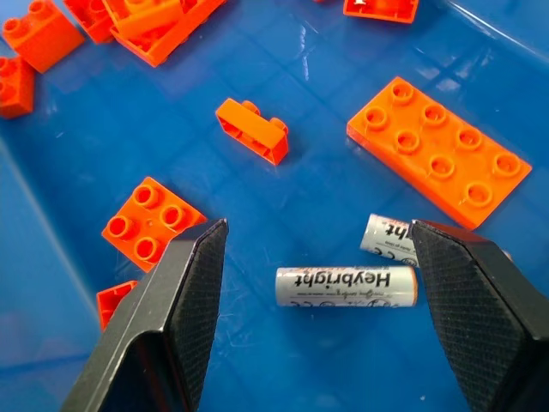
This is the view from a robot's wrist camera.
Looking at pixel (x=93, y=41) and the long orange brick at (x=444, y=160), what sits nearer the lens is the long orange brick at (x=444, y=160).
Relative to the camera, pixel (x=33, y=81) sits at a depth of 18.8 centimetres.
Looking through the camera, pixel (x=537, y=246) is about 11.9 centimetres away.
The depth at pixel (x=323, y=273) is 11.8 centimetres.
